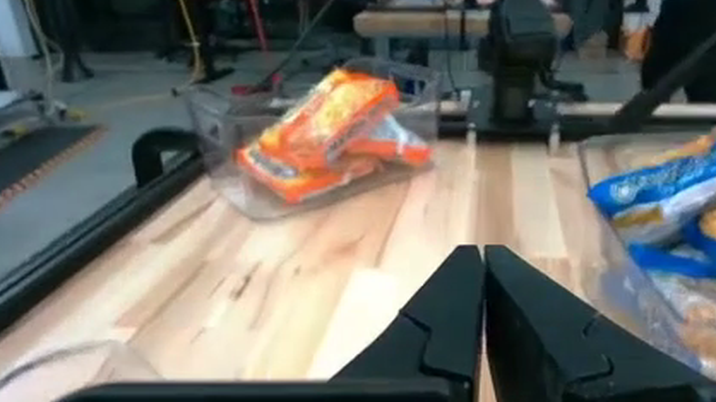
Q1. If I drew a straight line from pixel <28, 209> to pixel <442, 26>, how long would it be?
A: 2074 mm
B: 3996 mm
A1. A

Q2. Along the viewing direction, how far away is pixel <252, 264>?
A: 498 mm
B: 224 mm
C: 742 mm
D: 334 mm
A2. A

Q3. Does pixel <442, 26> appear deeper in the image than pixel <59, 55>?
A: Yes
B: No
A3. B

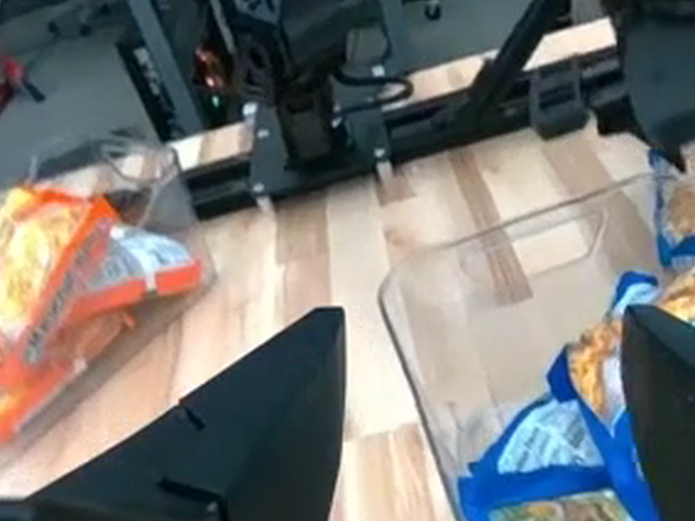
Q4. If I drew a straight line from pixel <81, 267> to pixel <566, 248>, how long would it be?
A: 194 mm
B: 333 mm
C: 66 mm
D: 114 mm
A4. B

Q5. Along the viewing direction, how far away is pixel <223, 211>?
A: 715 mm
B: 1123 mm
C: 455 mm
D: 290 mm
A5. A

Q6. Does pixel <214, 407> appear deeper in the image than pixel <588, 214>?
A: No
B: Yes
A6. A

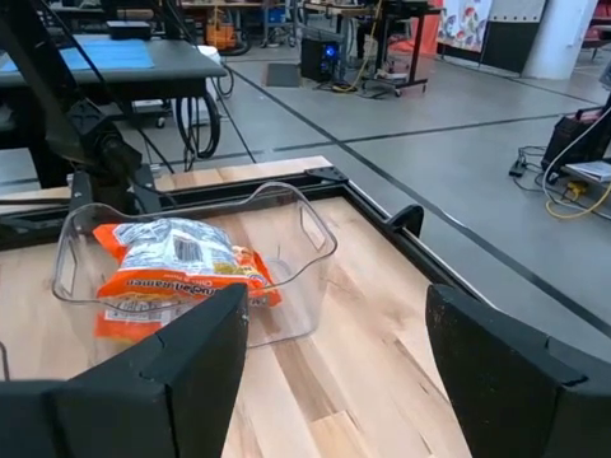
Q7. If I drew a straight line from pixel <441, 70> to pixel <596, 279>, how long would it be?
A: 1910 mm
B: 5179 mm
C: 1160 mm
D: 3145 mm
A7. B

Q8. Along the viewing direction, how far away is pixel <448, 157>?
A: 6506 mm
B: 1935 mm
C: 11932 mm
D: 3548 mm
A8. D

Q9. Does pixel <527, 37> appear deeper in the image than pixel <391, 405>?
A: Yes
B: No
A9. A

